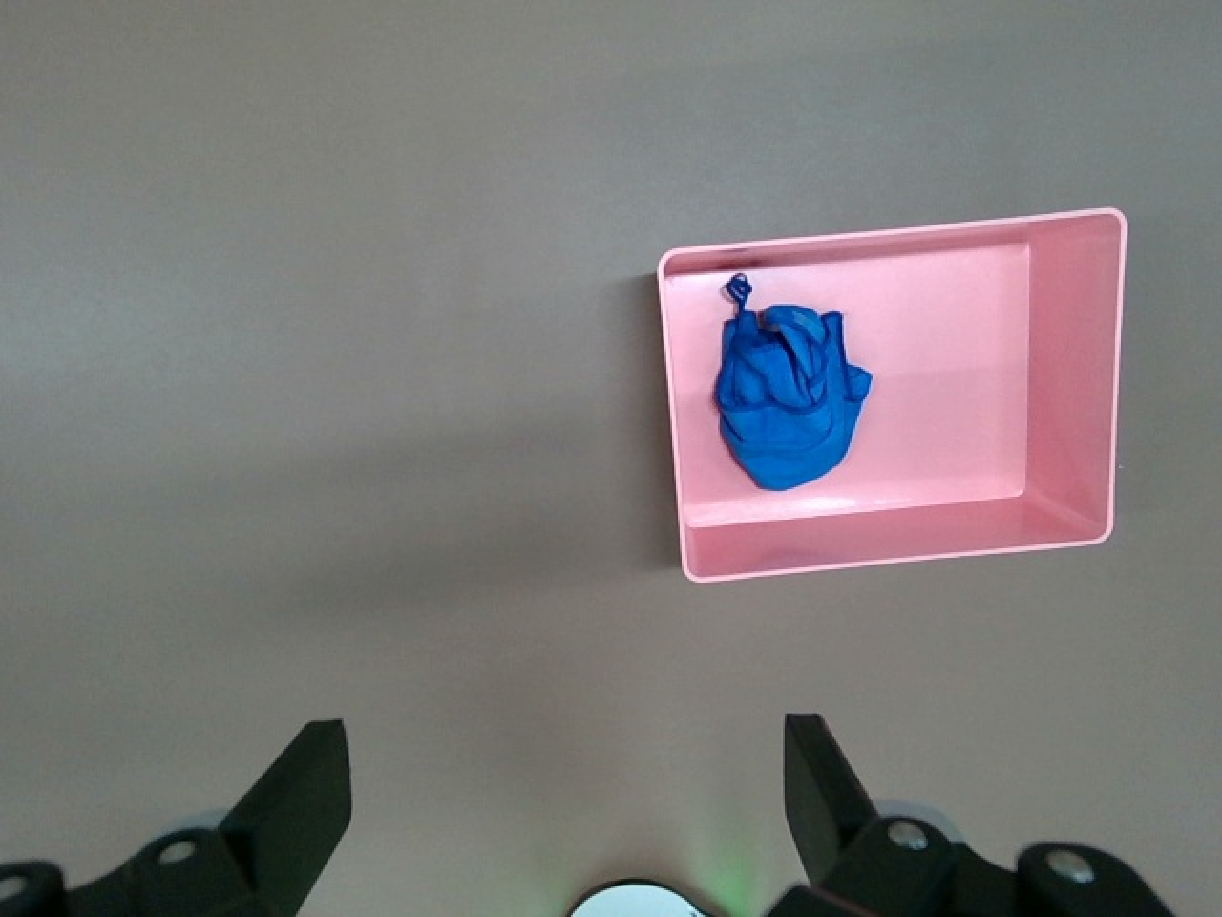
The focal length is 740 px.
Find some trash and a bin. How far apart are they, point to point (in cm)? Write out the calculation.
Trash: pixel (787, 402), depth ≈ 58.6 cm
Bin: pixel (955, 308), depth ≈ 60.6 cm
Difference across the image ≈ 16.4 cm
Depth difference = 60.6 − 58.6 = 2.0 cm
Distance = √(difference across the image² + depth difference²) = √(16.4² + 2.0²) = 16.5 cm
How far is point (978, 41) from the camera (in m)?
0.564
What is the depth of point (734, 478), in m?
0.637
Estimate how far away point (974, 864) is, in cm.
10.6
